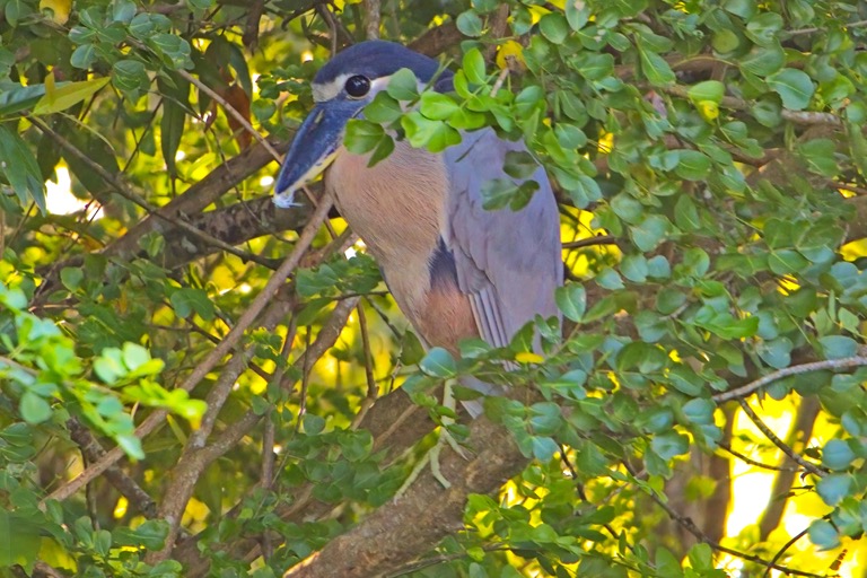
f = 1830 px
Q1. So how far away from us is the thin twig at (142, 201) in this picture?
A1. I'd say 6.0 ft.

Q2. What is the distance between the camera and the green leaf at (173, 117)?
A2. The camera is 6.2 ft from the green leaf at (173, 117).

Q3. Which is nearer in depth, the point at (155, 36) or the bird?
A3. The point at (155, 36), I think.

Q4. In terms of depth, which comes first from the camera: the point at (353, 70) or the point at (695, 146)?
A4. The point at (695, 146) is nearer.

Q5. How far is the bird at (430, 210) away from the thin twig at (142, 201)?
A5. roughly 1.0 ft

Q6. If I drew a straight line from the green leaf at (173, 117) to the point at (465, 280), how long would it be?
A6. My estimate is 1.2 ft.

Q7. What's the as-the-crow-flies distance from the point at (353, 70) to the point at (695, 146)?
A7. About 1.5 ft apart.

Q8. Give me the depth of the point at (465, 280).
A8. 5.7 ft from the camera.

